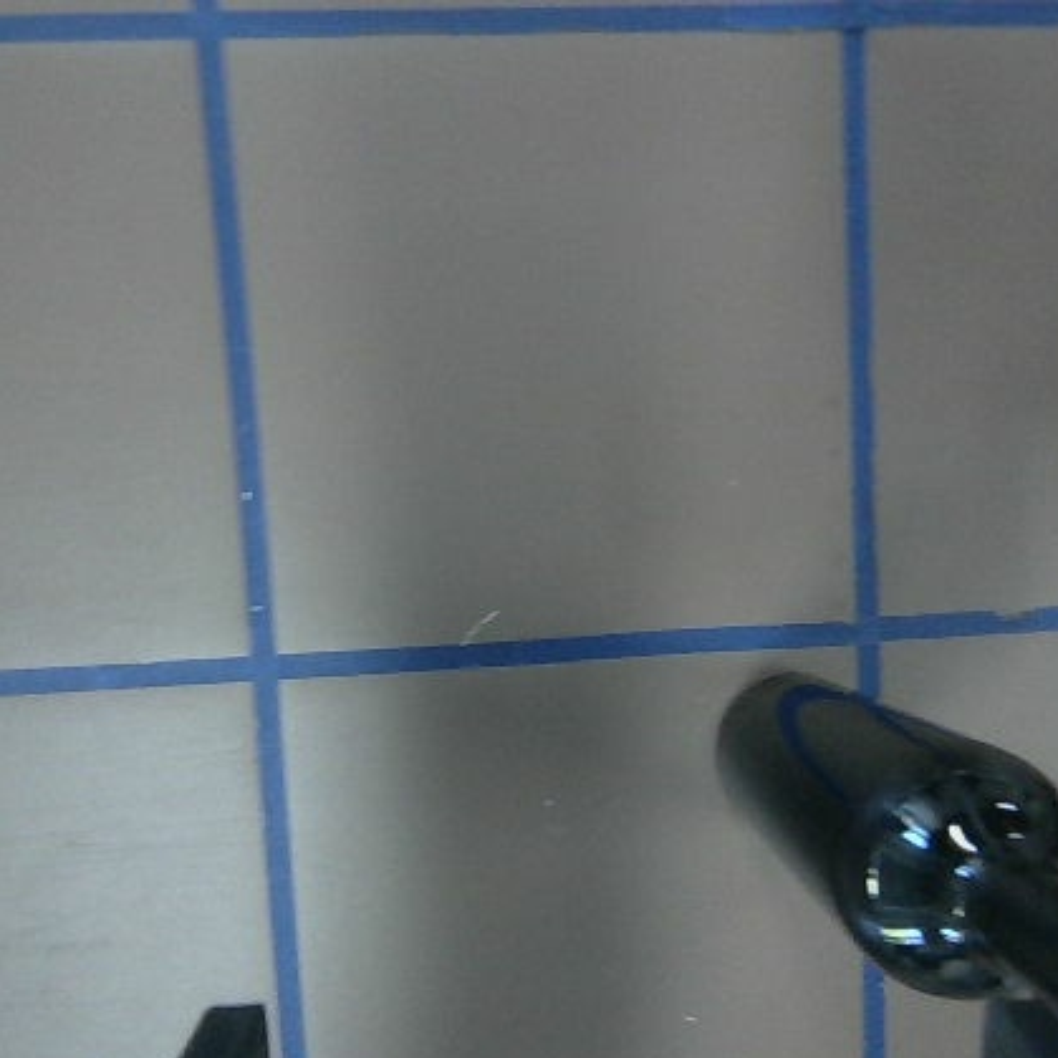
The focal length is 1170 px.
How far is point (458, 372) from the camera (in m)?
0.450
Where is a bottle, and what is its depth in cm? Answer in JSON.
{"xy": [938, 844], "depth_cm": 30.9}
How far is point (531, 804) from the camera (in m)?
0.469
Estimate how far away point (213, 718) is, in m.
0.454
